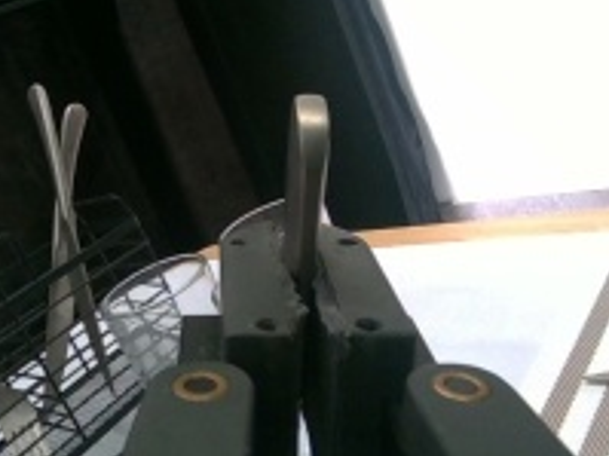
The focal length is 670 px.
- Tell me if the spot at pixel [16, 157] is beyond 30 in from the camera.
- Yes.
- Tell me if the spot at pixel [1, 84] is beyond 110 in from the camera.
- No.
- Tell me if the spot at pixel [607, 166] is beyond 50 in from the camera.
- Yes.
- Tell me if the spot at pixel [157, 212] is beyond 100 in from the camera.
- No.
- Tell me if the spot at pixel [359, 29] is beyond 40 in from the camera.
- Yes.
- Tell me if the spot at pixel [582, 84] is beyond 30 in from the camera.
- Yes.
